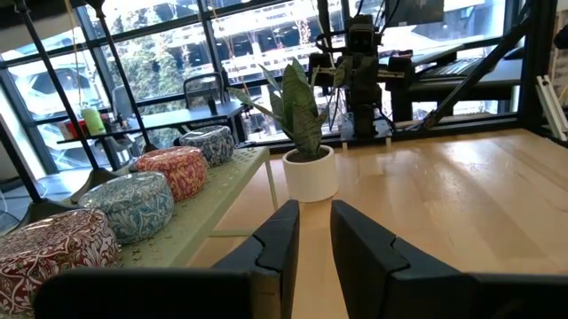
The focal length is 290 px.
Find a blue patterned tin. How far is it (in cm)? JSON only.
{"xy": [133, 198], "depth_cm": 20.1}
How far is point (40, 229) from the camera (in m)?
0.17
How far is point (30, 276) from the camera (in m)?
0.14
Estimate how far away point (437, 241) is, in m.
0.36
